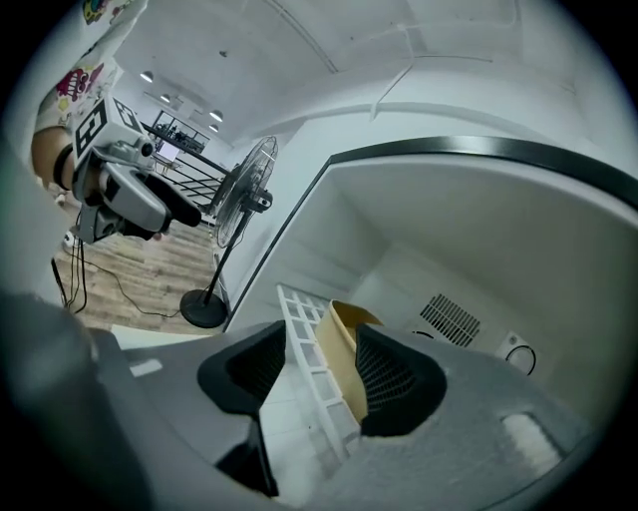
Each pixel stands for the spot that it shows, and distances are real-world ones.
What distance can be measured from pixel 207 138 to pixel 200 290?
4.77 metres

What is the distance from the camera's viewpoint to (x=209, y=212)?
8.232 feet

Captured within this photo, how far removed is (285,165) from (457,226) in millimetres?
1569

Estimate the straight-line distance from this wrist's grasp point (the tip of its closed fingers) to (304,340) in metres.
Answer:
0.07

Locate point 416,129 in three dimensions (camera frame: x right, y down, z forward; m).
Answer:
(0.536, -0.679, 0.610)

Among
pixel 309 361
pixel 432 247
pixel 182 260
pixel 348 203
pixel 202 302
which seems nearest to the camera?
pixel 309 361

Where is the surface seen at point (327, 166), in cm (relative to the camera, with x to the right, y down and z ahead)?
(1.1, -12.3, 20.0)

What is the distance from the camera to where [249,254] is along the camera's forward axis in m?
1.22

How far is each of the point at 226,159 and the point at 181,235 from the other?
3.50 meters

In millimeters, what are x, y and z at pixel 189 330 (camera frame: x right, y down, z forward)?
(-969, 593, 838)

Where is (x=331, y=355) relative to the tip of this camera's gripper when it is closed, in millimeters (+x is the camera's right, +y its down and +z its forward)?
(20, 59, 37)

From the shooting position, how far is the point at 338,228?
235 mm

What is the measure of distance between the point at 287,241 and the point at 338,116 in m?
1.54

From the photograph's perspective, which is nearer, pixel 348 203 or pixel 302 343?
pixel 302 343

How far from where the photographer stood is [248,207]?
900 mm

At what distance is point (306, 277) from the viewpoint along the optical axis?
0.829 feet

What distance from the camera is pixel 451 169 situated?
0.213 ft

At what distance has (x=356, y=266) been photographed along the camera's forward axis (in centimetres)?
28.7

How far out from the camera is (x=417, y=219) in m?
0.14

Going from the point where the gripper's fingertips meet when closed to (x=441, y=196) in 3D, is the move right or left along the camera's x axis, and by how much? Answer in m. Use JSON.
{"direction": "right", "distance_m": 0.096}

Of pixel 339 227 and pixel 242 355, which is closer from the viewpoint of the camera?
pixel 242 355

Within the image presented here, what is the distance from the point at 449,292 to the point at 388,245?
0.14 m

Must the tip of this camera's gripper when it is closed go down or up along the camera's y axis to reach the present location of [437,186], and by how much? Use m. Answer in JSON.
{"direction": "up", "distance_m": 0.099}

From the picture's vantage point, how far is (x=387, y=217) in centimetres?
19.3

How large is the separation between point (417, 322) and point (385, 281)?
9.6 centimetres

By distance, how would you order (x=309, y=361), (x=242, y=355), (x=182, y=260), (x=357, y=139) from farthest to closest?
(x=182, y=260) → (x=357, y=139) → (x=309, y=361) → (x=242, y=355)

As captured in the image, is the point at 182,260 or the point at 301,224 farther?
the point at 182,260
